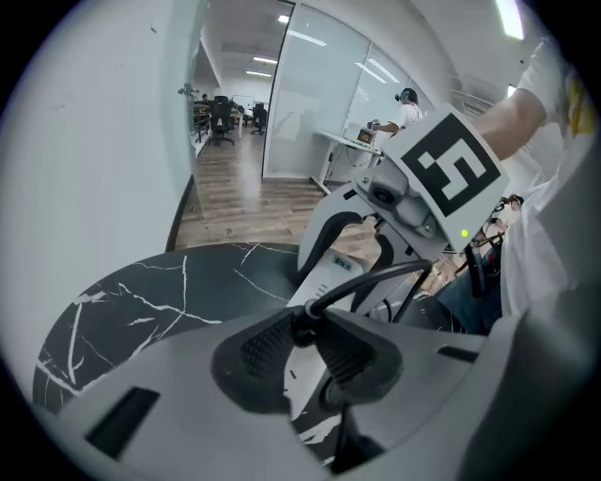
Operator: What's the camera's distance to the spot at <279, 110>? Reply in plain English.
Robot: I'd estimate 1.30 meters.
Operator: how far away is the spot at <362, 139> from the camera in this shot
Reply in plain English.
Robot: The camera is 1.65 meters from the spot at <362, 139>.
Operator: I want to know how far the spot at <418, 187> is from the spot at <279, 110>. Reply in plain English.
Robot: Approximately 1.96 meters.
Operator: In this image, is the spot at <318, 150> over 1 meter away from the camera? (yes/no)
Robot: yes
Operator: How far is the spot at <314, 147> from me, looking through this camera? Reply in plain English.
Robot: Roughly 1.75 meters from the viewpoint.
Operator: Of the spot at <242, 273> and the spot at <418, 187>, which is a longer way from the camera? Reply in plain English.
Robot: The spot at <242, 273> is farther.
